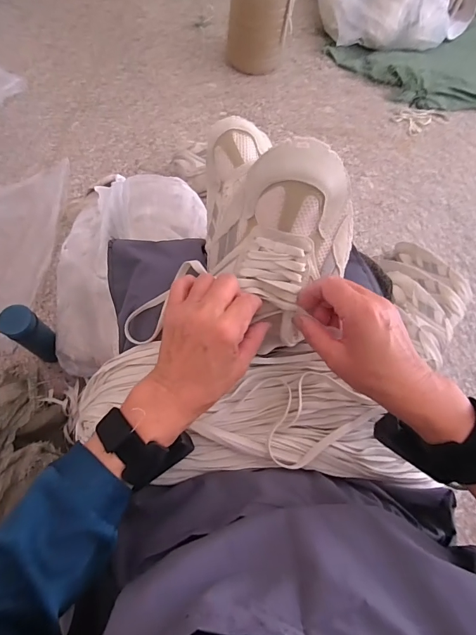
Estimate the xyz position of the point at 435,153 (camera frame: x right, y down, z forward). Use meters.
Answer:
(0.617, -0.518, 1.197)

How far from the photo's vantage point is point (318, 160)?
30.0 cm

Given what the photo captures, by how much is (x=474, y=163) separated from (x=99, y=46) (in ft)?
4.203

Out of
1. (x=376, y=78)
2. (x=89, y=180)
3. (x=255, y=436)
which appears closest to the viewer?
(x=255, y=436)

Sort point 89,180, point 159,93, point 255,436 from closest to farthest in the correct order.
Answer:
point 255,436 < point 89,180 < point 159,93

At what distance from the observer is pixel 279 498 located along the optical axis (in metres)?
0.333

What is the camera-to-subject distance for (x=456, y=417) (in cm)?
28.6

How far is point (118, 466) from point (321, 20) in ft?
5.285

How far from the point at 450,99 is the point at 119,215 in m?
1.229

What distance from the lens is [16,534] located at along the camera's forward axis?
24.4cm

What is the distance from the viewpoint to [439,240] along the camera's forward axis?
108.4 cm

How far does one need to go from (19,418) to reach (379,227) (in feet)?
3.286

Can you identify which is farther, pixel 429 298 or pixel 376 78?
pixel 376 78

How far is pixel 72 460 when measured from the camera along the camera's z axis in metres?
0.284

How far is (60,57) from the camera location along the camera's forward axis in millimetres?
1147

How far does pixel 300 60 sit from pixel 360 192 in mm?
574

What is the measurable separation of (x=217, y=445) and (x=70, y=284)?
1.800ft

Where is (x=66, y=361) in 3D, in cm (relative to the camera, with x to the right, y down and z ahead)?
(-37.5, 9.5, 77.9)

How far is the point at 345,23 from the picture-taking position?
48.94 inches

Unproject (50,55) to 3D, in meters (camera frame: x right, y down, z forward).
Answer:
(-0.618, -0.859, 1.141)

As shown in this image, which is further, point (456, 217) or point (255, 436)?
point (456, 217)

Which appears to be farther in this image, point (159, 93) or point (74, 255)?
point (159, 93)

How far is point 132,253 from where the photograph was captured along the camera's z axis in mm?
422
